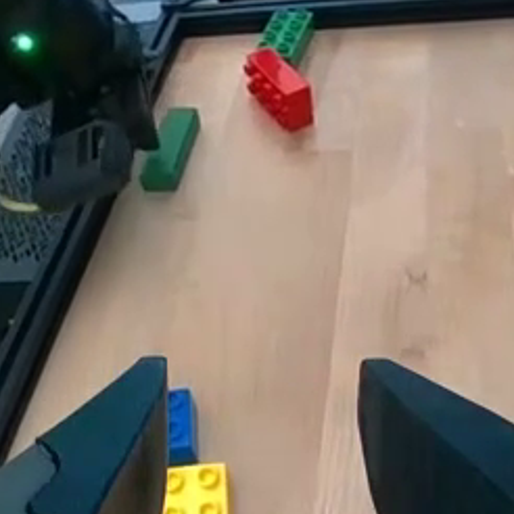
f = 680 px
When passing the red block at x=281, y=92 over to the green block at x=166, y=166, does the object travel leftward in the photo?
Answer:
yes
Sliding the red block at x=281, y=92 toward the green block at x=166, y=166? Push it right or left, as the camera sees it?
Answer:
left
